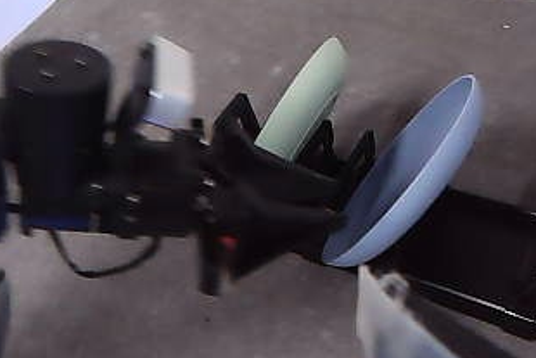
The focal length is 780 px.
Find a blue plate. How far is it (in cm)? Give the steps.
Location: (386, 218)
Edges: (335, 265), (481, 89)
Size in the image = √((481 − 335)² + (265 − 89)²) = 229 px
True size ≈ 18.0 cm
Distance = focal length × true size ÷ size in the image = 780 × 18.0 ÷ 229 = 61.3 cm
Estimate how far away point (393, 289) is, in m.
0.123
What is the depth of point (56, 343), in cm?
73.0
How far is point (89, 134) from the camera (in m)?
0.465
